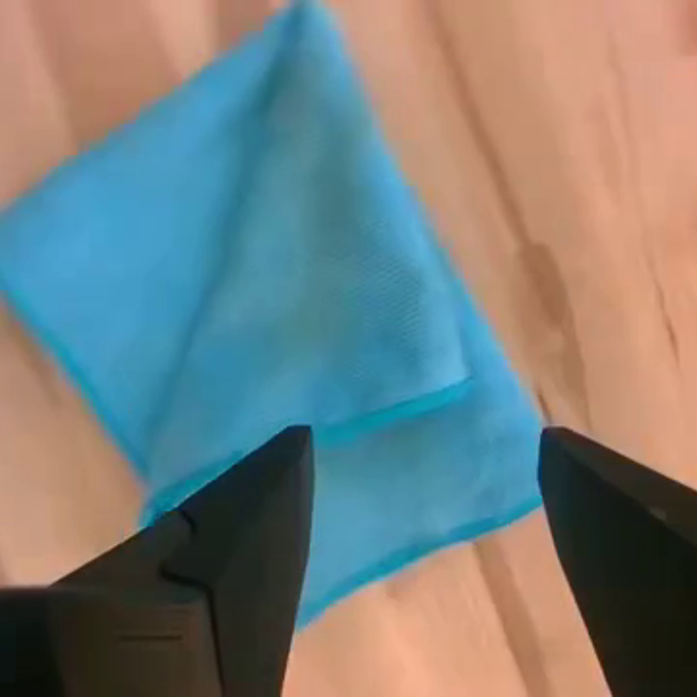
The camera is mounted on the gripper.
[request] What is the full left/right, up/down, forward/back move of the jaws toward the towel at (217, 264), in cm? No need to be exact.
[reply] 7 cm to the left / 0 cm up / 13 cm forward
